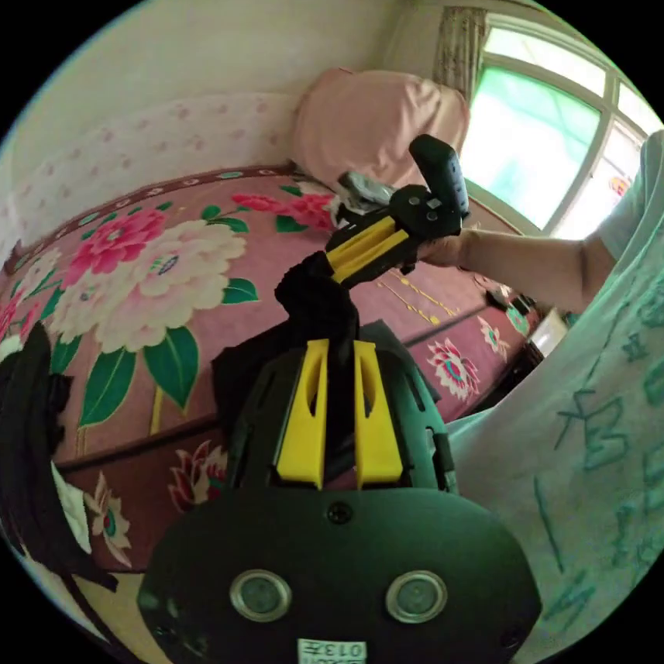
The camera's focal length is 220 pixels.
Distance of the spot at x=153, y=303 from the lens? Roughly is fine. 50 cm.
Distance of the spot at x=204, y=411 from the lens? Roughly is fine. 36 cm.
Distance of the spot at x=190, y=263 from the lens? Roughly is fine. 63 cm.
Distance of the spot at x=165, y=321 from the lens? Roughly is fine. 47 cm.
Distance of the spot at x=303, y=226 from the lens? Roughly is fine. 90 cm.
Distance of the spot at x=184, y=484 from the lens? Roughly is fine. 26 cm.
